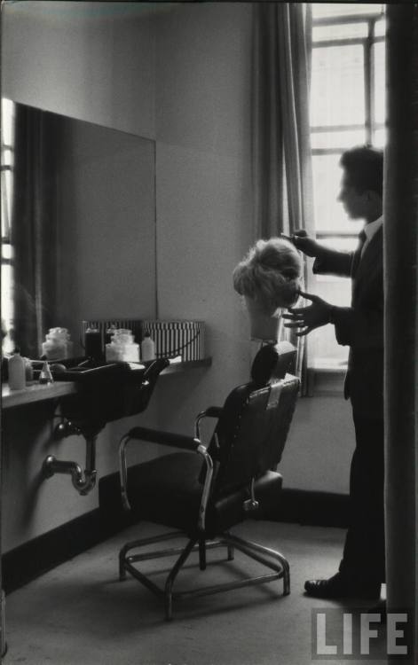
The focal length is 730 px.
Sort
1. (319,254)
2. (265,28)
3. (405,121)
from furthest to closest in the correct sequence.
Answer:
1. (265,28)
2. (319,254)
3. (405,121)

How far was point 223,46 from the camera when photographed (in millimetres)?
3598

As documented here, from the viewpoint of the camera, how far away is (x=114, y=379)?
2871 mm

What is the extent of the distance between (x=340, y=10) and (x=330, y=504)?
7.82ft

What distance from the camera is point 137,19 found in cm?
355

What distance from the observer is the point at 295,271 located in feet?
9.95

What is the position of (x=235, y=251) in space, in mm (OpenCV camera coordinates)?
(134, -410, 3666)

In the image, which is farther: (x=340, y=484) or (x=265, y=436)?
(x=340, y=484)

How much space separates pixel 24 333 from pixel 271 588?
1.40 m

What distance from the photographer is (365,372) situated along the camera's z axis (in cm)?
259

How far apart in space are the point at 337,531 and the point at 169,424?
3.22 feet

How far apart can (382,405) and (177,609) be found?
105 cm

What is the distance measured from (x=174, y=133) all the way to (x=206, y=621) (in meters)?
2.37

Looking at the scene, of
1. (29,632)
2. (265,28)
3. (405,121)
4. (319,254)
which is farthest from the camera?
(265,28)

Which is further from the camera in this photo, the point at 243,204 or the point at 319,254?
the point at 243,204

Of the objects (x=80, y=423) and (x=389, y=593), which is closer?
(x=389, y=593)

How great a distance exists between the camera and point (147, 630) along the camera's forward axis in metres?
2.48

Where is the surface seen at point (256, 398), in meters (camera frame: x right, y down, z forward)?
(0.17, 0.23, 2.57)

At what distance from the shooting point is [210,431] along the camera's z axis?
372 centimetres

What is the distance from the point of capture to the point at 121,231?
143 inches

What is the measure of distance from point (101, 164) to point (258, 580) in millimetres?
2027

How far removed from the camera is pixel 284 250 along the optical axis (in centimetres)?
312

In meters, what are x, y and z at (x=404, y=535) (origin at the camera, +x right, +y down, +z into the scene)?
(0.37, 0.39, 1.39)
